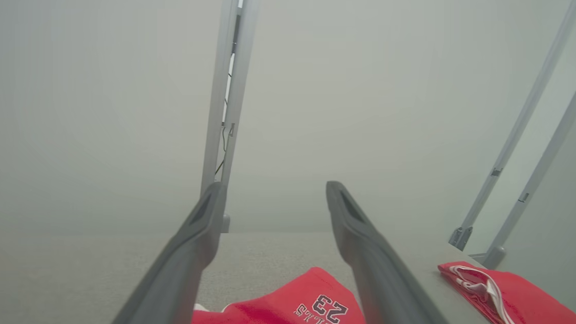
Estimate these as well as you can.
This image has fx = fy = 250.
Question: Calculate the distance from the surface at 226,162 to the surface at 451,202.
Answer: 86.0 cm

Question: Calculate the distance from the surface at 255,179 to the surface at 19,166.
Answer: 51.2 cm

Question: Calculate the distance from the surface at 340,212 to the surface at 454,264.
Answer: 46.2 cm

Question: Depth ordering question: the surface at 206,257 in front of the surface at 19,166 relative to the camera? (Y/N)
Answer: Y

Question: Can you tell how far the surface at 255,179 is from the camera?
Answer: 69.7 cm

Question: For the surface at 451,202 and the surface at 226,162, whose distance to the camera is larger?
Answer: the surface at 451,202

